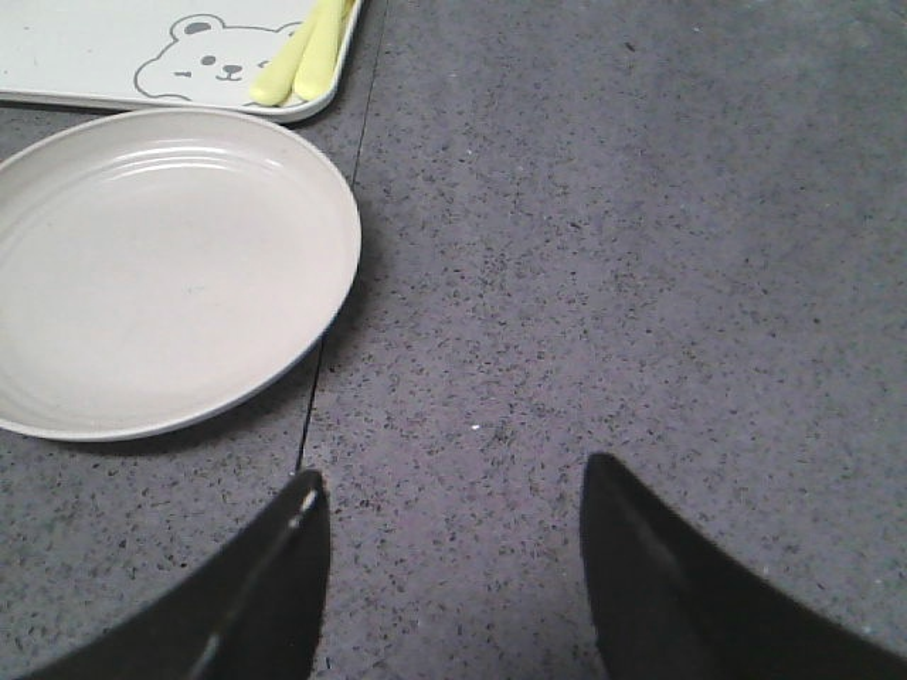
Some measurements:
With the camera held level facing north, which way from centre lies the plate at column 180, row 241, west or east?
West.
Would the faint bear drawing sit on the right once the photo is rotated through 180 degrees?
Yes.
